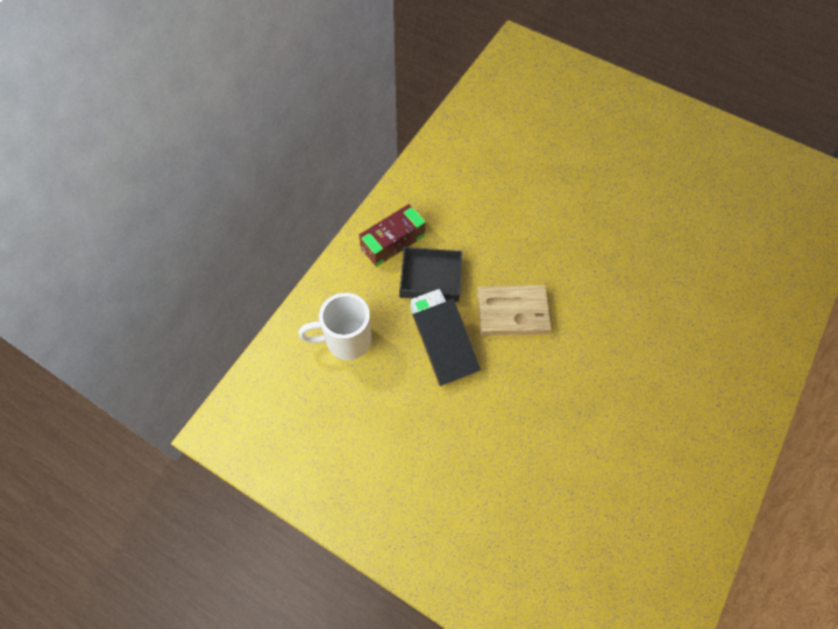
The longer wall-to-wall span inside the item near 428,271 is 100 mm.
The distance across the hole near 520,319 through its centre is 22 mm.
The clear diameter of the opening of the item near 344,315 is 69 mm.
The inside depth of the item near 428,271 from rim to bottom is 24 mm.
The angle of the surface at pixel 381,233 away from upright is 90 degrees.
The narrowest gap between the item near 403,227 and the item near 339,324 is 108 mm.
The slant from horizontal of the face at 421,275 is 0 degrees.
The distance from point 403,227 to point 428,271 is 91 mm.
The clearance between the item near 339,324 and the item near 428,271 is 78 mm.
